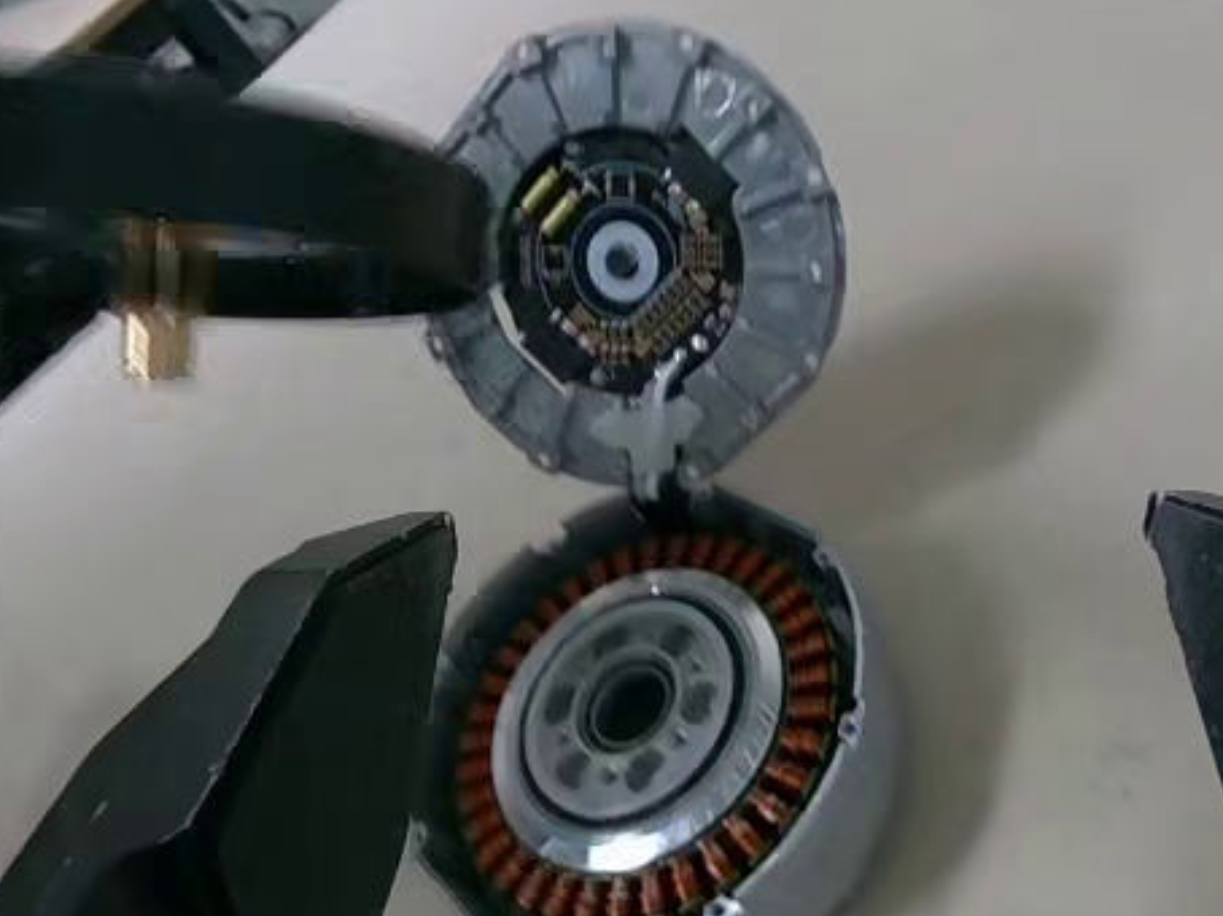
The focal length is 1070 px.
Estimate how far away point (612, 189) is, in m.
0.212
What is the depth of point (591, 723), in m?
0.189
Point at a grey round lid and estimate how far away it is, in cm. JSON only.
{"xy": [658, 313], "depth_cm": 21.4}
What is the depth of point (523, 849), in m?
0.174
